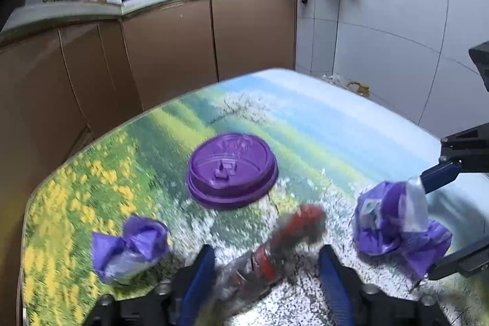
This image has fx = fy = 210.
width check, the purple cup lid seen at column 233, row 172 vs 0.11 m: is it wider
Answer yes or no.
no
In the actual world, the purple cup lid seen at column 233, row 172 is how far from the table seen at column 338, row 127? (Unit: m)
0.157 m
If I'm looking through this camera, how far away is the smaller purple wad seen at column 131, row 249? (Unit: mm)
103 mm
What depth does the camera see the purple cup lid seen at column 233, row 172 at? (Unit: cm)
16.5 cm
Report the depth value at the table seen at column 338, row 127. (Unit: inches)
9.7 in
